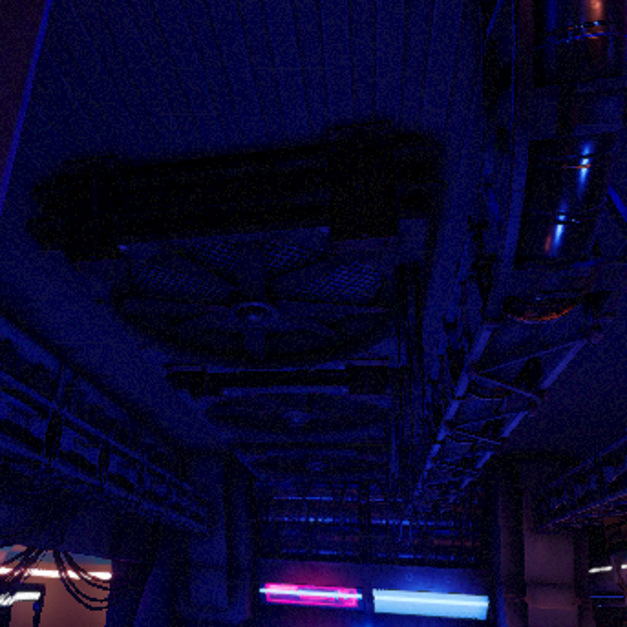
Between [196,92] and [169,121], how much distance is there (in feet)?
1.95

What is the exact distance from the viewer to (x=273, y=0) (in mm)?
5755

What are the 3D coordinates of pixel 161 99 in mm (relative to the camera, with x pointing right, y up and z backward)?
(-1809, 2496, -6735)

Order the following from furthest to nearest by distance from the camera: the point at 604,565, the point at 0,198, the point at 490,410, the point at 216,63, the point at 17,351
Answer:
1. the point at 604,565
2. the point at 17,351
3. the point at 490,410
4. the point at 216,63
5. the point at 0,198

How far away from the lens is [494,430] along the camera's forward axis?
10.9 m

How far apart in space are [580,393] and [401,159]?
11719 millimetres

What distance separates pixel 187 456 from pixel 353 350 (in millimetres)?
15506

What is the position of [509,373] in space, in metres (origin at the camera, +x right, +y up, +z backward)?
(2.32, -0.76, -7.72)

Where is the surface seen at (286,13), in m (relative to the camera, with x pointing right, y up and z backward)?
(-0.32, 2.93, -5.89)

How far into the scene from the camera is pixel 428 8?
599 centimetres

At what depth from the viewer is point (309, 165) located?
7327 mm

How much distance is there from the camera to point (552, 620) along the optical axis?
22.5 m

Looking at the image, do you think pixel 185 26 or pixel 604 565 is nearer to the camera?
pixel 185 26

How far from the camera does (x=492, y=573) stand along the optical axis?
25.1 m

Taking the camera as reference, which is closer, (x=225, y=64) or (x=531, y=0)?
(x=531, y=0)

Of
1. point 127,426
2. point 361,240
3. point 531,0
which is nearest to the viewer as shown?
point 531,0

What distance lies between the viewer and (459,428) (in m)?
9.61

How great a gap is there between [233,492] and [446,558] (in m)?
9.75

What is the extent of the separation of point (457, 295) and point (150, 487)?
11855mm

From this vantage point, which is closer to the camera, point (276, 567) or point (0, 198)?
point (0, 198)

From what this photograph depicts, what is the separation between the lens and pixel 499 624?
24.1 m

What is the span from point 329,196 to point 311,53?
1.69 m

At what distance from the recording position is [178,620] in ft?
83.1
